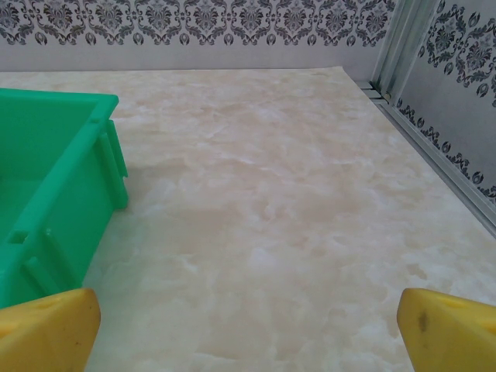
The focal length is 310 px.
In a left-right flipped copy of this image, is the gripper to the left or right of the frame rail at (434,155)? right
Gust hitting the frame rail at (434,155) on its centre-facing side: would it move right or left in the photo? right
